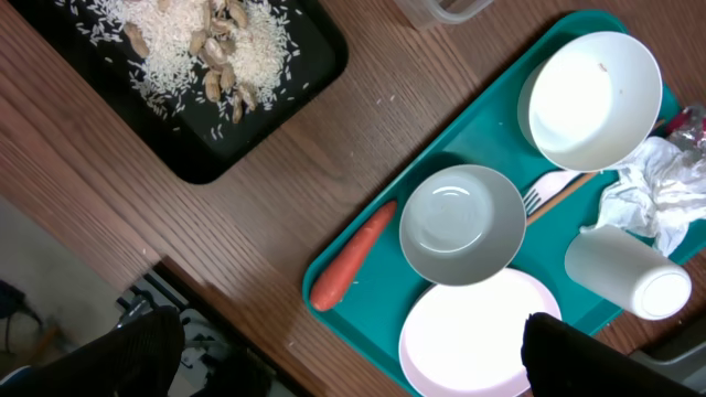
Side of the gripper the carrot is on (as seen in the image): left
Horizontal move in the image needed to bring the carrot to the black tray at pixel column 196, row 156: left.
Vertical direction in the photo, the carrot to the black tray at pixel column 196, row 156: up.
